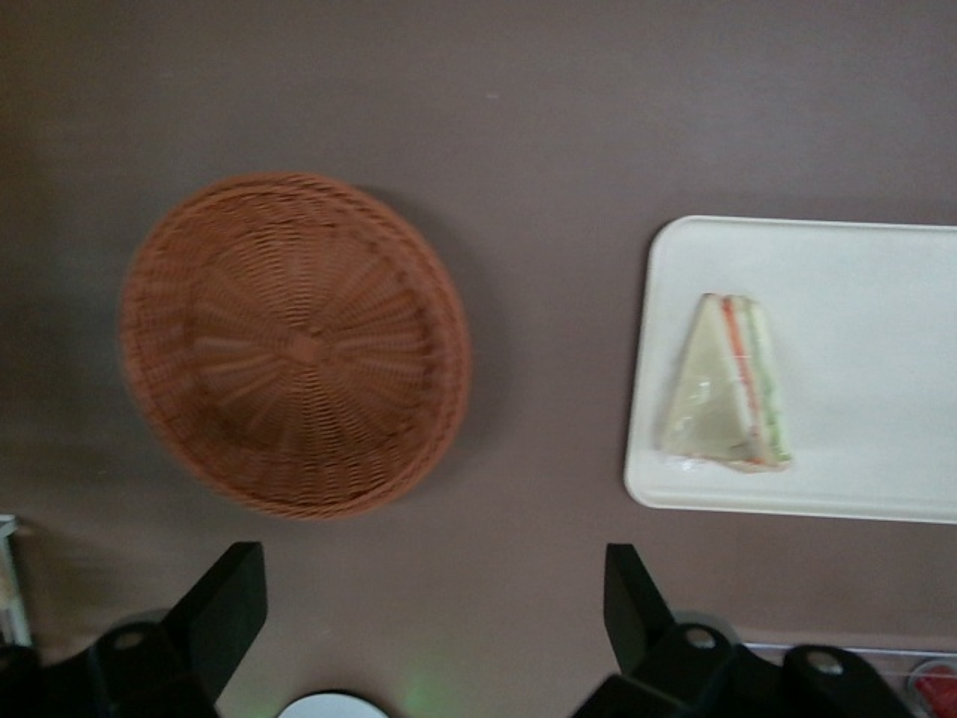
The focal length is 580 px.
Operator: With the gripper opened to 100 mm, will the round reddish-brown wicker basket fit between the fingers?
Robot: no
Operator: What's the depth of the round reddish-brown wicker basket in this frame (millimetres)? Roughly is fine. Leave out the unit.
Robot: 509
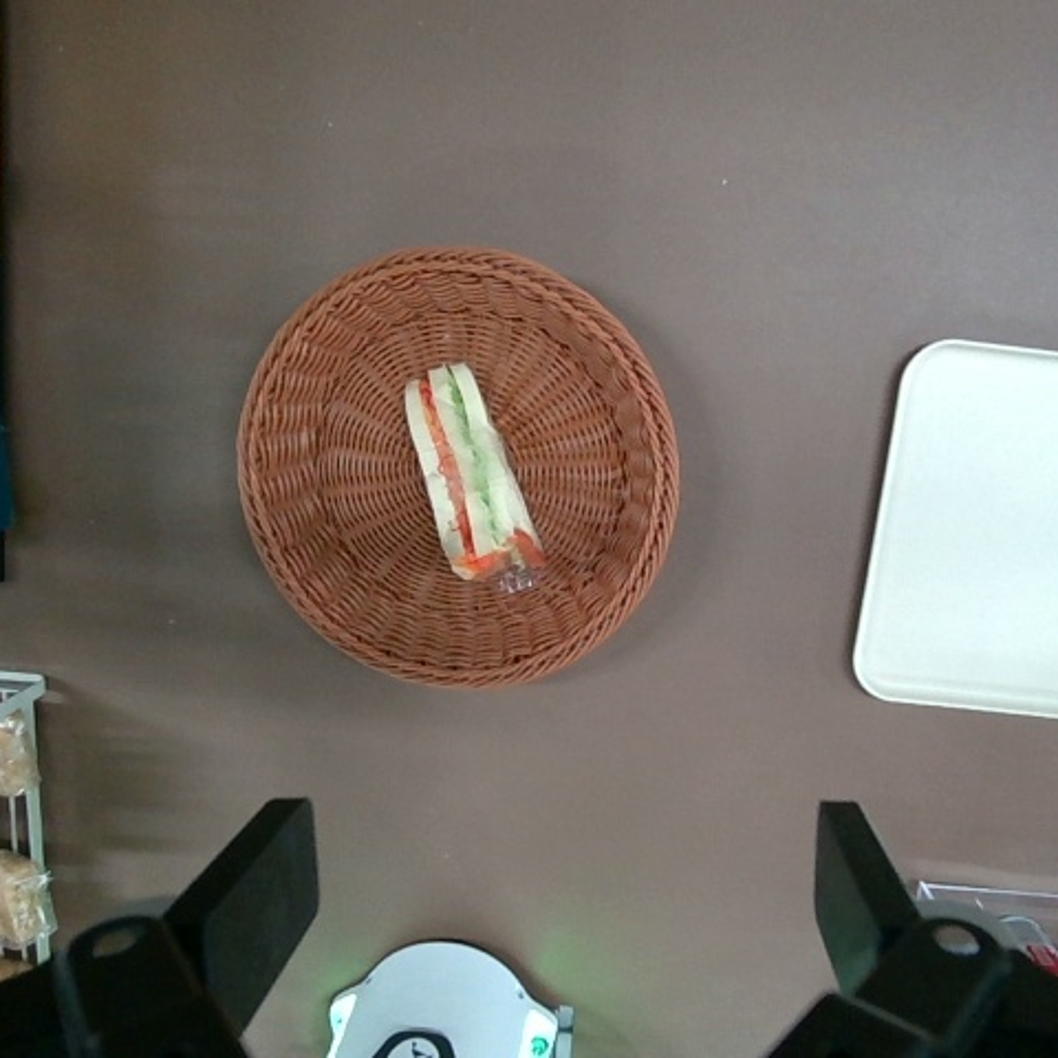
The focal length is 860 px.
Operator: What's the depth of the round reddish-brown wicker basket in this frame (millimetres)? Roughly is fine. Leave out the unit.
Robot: 614
